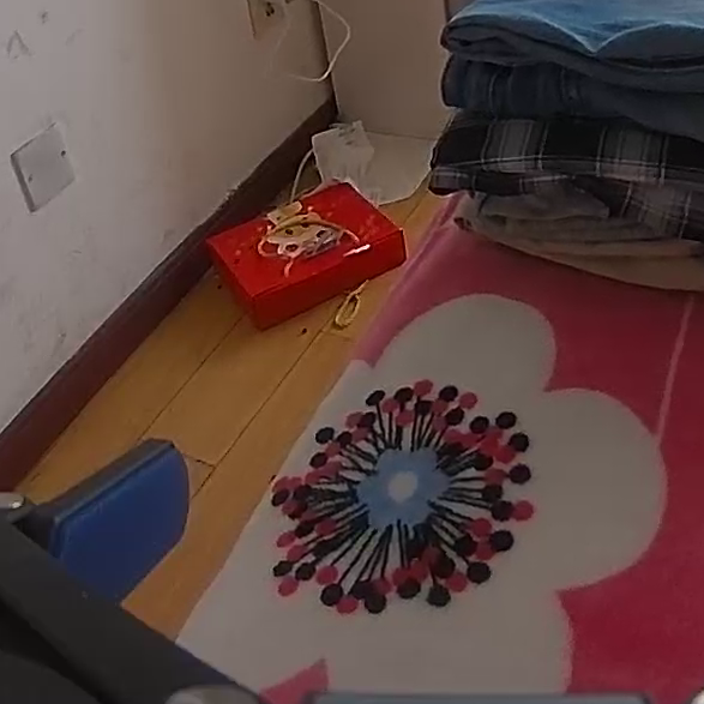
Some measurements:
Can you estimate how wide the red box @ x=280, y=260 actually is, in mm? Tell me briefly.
The red box @ x=280, y=260 is approximately 265 mm in width.

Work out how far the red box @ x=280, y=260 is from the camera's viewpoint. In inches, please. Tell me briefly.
The z-distance from the camera to the red box @ x=280, y=260 is 50.7 in.

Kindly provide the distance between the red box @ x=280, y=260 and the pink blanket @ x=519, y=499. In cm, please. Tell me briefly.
The estimated distance from the pink blanket @ x=519, y=499 to the red box @ x=280, y=260 is 92.1 cm.

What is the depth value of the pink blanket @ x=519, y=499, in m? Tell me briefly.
The pink blanket @ x=519, y=499 is at a depth of 0.424 m.

